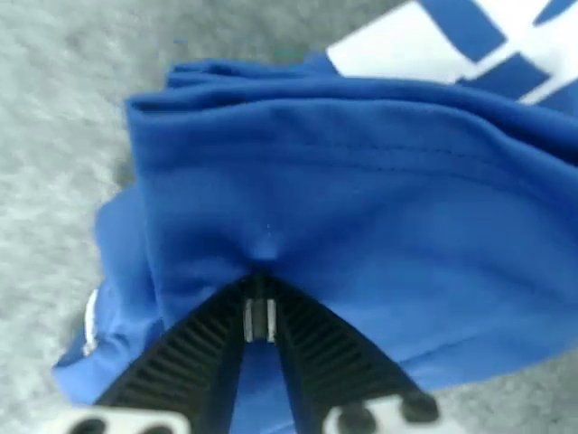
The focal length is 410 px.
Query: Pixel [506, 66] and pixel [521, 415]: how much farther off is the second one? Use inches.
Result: 1.8 in
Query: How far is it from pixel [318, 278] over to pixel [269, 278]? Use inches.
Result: 0.6 in
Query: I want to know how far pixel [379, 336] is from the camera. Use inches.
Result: 5.2 in
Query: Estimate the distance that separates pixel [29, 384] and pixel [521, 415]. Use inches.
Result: 7.0 in
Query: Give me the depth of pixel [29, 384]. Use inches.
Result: 5.6 in
